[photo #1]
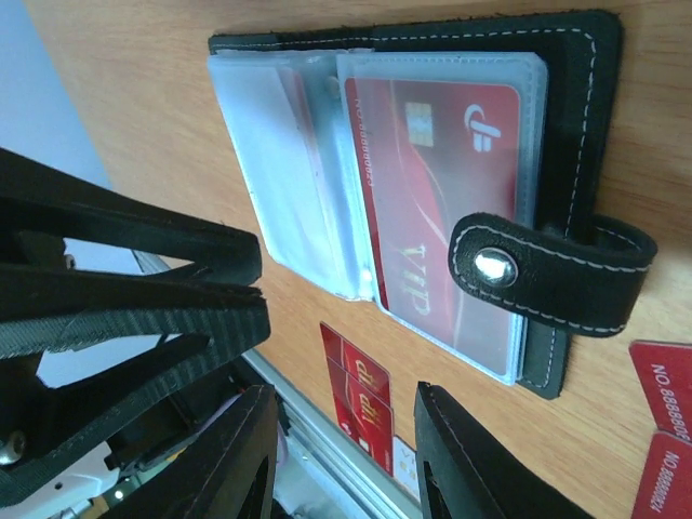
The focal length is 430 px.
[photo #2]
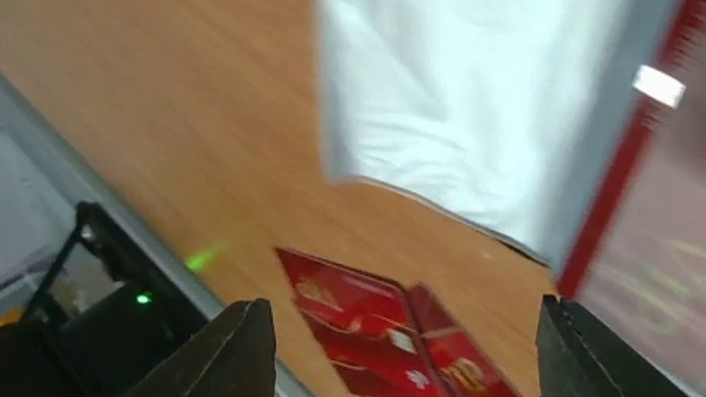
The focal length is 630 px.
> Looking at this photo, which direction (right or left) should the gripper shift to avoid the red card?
Left
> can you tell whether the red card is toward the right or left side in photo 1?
Right
